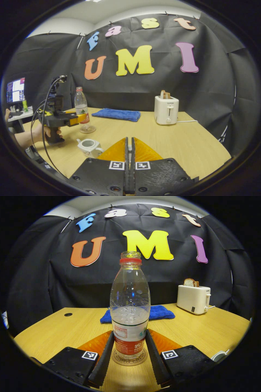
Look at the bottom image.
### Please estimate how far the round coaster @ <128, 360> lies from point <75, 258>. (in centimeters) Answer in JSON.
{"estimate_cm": 67.9}

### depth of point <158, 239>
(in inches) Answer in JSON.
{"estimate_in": 17.9}

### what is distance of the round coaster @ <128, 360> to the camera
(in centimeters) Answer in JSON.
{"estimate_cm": 11.8}

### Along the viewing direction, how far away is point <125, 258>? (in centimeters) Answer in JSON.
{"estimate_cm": 9.8}

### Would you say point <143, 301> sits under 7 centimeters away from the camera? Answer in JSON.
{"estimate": false}

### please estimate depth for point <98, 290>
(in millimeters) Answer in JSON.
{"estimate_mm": 491}

